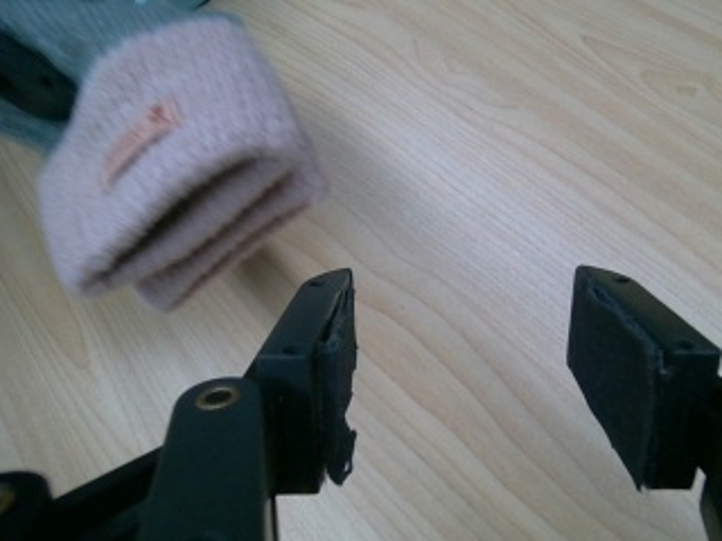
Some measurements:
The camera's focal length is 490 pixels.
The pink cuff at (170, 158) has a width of 0.081 m.
